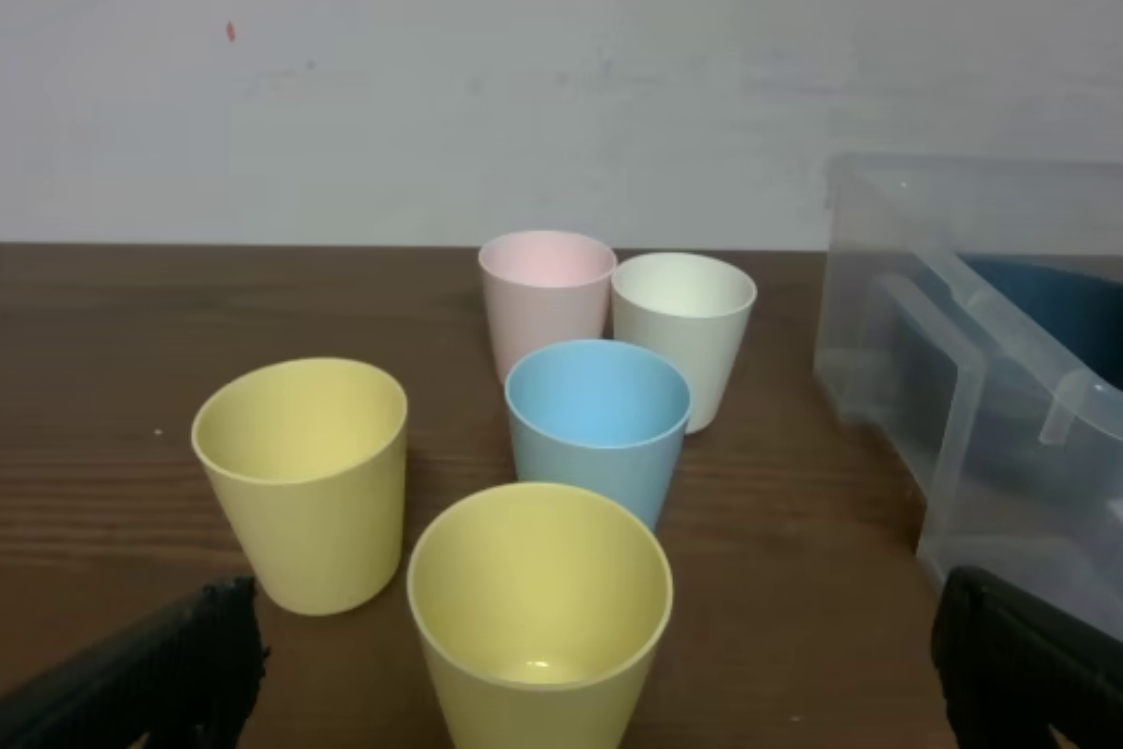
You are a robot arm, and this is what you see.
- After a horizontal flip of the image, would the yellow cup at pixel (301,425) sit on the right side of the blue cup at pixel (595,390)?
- yes
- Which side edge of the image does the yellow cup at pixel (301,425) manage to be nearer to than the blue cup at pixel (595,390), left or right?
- left
